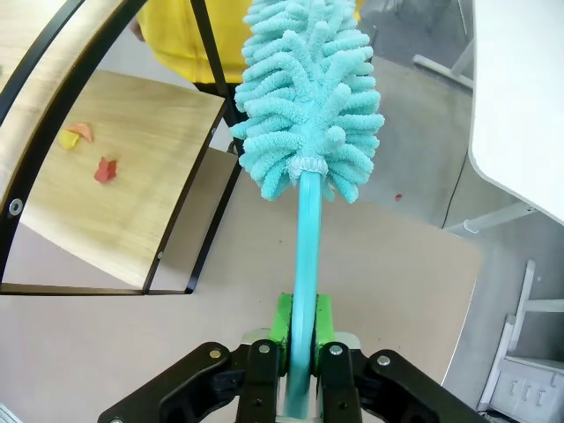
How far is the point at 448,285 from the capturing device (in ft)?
1.27

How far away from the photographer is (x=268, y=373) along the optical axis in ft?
0.30

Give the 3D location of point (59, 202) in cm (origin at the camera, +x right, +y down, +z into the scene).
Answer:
(-24.2, -2.2, 30.3)

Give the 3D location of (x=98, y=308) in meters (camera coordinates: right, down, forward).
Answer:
(-0.280, 0.138, 0.442)

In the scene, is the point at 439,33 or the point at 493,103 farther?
the point at 439,33

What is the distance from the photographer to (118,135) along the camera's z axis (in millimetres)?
309

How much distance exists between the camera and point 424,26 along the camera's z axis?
51.39 inches

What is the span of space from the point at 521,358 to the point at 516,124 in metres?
1.10

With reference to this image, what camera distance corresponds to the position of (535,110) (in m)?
0.41

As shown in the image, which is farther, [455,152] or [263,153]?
[455,152]

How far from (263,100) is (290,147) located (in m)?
0.02

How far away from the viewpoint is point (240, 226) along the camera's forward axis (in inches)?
17.33

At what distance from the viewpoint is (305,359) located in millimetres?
116

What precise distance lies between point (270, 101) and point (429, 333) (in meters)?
0.38

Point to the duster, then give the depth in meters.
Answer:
(308, 98), 0.131 meters

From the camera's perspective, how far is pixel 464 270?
1.276 ft

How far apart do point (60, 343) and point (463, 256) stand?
0.65m

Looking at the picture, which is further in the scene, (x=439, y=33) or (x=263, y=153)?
(x=439, y=33)
